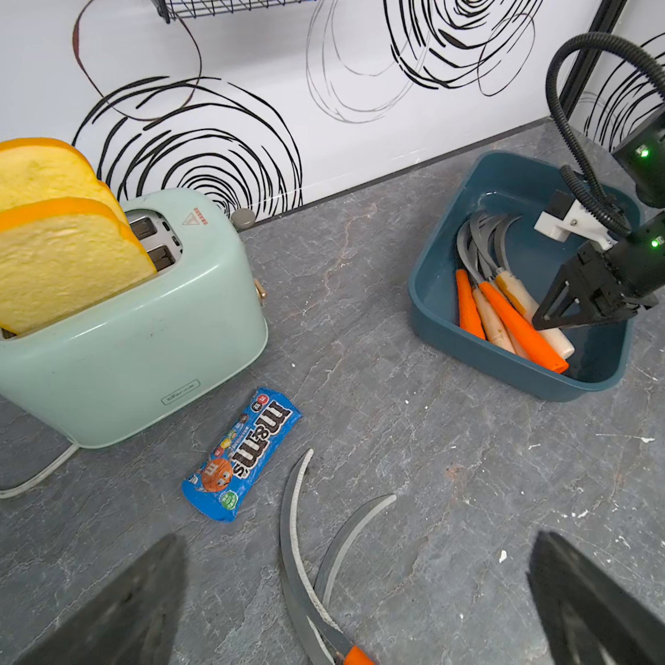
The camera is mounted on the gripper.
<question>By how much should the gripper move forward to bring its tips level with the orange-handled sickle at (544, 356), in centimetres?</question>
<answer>Close to 30 cm.</answer>
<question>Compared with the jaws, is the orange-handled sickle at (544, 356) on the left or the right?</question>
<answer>Easy: right.</answer>
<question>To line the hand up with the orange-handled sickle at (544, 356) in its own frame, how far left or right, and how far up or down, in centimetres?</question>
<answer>The gripper should go 21 cm right and 12 cm down.</answer>
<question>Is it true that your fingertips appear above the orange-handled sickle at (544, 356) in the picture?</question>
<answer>No.</answer>
